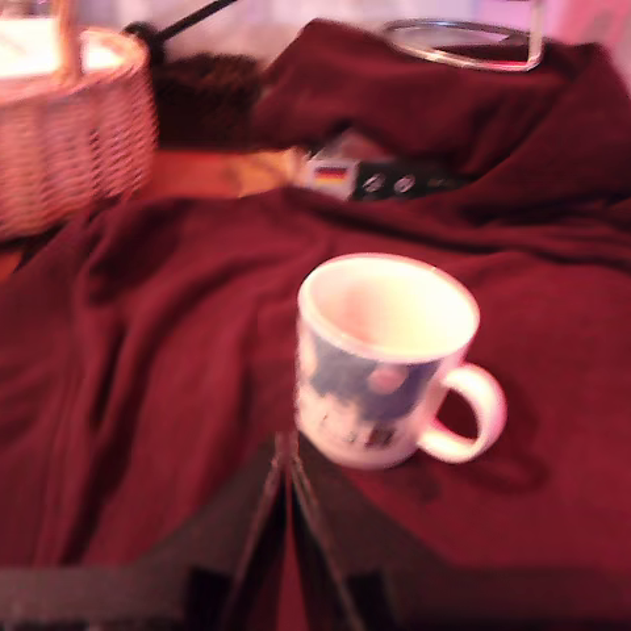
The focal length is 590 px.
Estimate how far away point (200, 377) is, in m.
0.339
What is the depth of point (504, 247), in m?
0.478
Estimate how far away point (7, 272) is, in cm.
41.7
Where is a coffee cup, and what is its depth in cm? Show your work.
Pixel: (387, 322)
Opposite edges: (400, 257), (400, 462)
Apparent size = 462 - 257 = 205 px
Real size: about 10.6 cm
Distance = focal length * real size / apparent size = 590 * 10.6 / 205 = 30.5 cm
